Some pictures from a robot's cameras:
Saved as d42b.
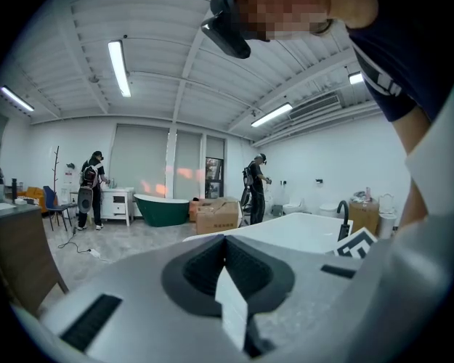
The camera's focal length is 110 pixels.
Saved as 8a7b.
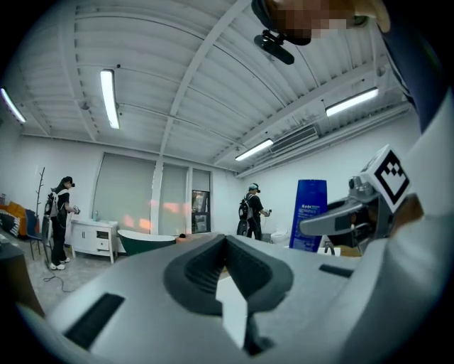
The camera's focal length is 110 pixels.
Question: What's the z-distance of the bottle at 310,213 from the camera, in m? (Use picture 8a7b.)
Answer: 0.14

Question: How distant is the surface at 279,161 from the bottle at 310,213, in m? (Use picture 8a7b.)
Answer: 3.24

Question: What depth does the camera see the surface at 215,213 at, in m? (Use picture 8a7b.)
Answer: 3.42

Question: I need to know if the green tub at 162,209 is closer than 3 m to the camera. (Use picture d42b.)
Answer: yes

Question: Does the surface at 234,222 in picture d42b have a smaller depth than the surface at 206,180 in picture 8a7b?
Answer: yes

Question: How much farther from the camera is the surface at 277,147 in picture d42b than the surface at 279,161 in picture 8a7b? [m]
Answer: 0.60

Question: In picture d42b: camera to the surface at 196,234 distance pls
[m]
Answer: 1.88

